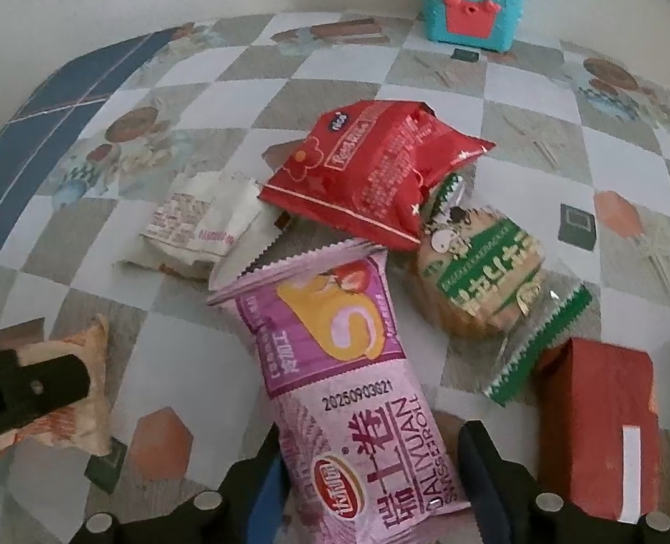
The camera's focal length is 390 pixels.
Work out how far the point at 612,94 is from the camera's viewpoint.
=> 0.218 metres
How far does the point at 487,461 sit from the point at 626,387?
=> 0.062 metres
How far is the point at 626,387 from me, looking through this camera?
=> 0.096 metres
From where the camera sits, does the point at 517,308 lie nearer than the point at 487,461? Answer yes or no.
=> No
